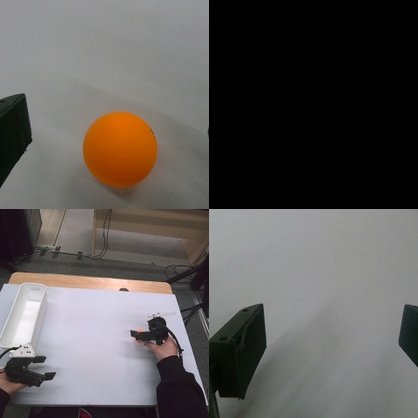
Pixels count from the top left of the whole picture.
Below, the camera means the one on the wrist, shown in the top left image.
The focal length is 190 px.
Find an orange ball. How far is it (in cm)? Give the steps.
Position in the image: (120, 149)
Endpoints: (93, 123), (146, 176)
Size in pixels = √((146 − 93)² + (176 − 123)²) = 75 px
True size ≈ 3.9 cm
Depth = focal length × true size / size in pixels = 190 × 3.9 / 75 = 9.9 cm
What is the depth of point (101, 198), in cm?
11.7
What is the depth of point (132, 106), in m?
0.133
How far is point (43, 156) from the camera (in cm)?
13.3
